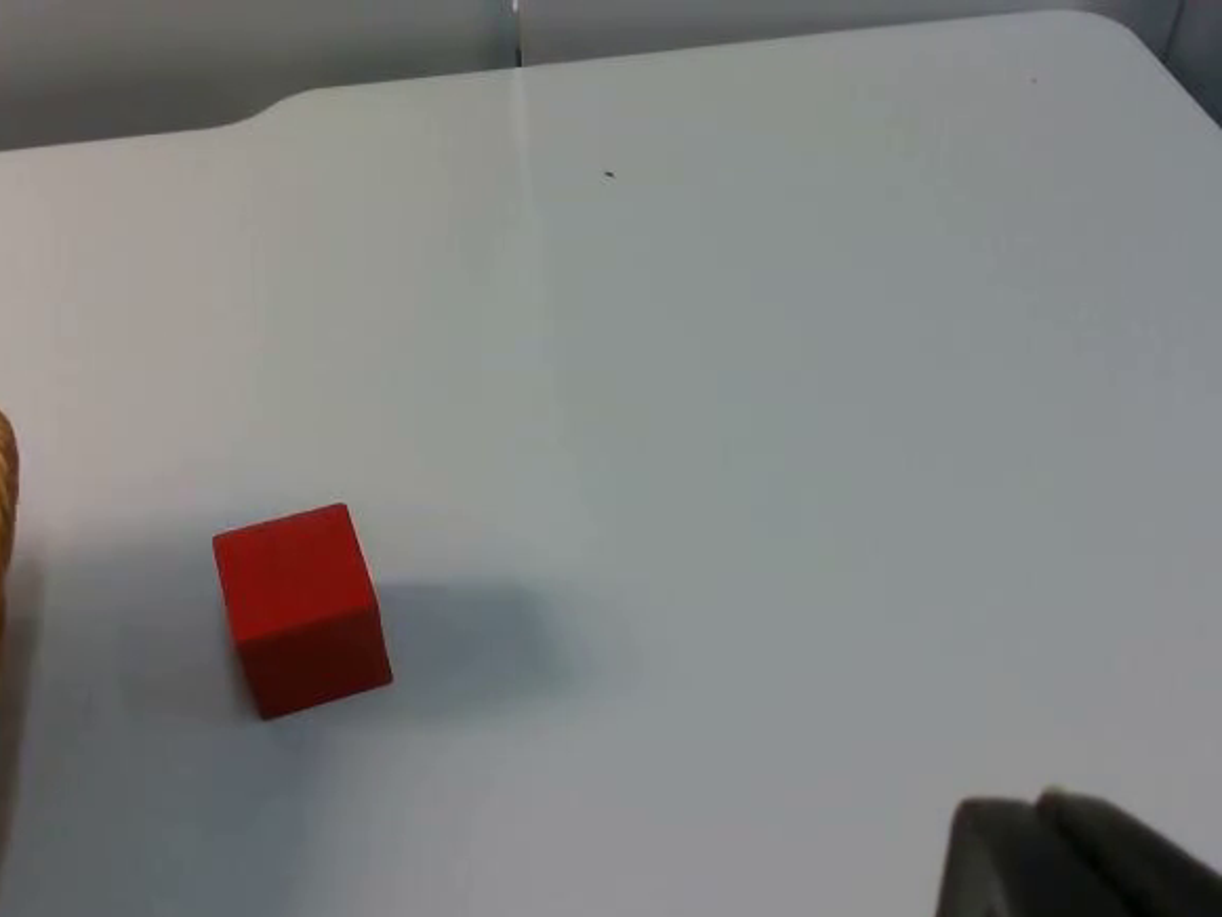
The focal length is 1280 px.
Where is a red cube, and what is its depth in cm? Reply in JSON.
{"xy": [299, 594], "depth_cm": 43.5}
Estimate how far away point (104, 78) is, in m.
0.764
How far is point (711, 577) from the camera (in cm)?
49.8
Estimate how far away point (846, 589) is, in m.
0.492
